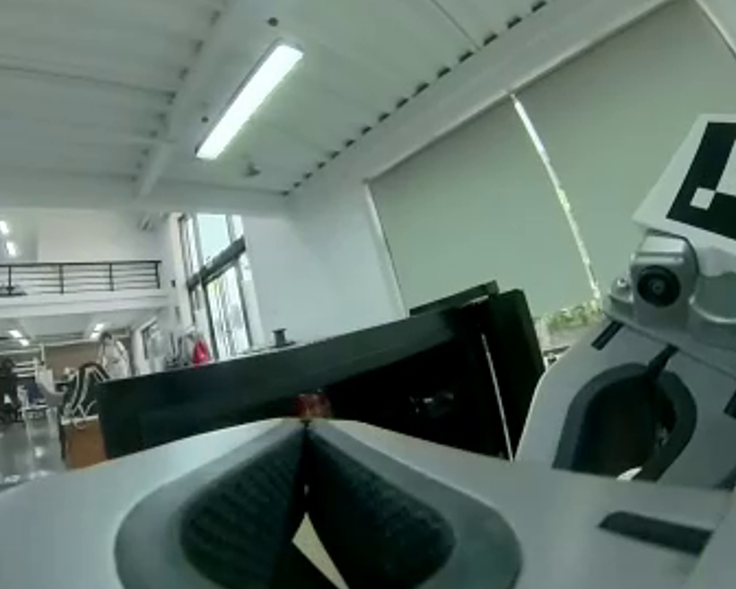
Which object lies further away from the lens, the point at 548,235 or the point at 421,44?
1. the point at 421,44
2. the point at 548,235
2. the point at 548,235
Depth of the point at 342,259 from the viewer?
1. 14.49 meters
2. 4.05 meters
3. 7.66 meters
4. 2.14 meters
2. 4.05 meters
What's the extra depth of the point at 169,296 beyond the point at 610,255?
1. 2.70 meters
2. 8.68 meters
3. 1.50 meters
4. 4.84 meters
3. 1.50 meters
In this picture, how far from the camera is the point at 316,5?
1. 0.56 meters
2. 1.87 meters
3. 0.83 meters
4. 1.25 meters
2. 1.87 meters
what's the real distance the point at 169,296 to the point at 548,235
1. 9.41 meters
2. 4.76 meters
2. 4.76 meters
